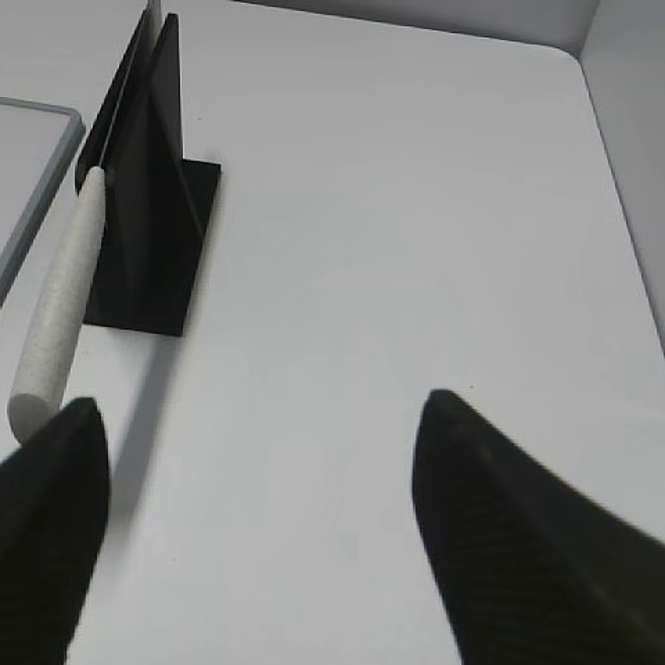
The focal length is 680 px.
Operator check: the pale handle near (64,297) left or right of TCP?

left

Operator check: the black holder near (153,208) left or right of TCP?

left

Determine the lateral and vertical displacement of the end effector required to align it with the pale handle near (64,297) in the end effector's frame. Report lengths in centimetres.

8.1 cm left / 4.0 cm down

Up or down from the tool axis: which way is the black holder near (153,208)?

down

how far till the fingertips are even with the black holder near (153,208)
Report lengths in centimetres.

~30.1 cm

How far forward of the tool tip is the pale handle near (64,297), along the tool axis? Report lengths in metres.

~0.162 m

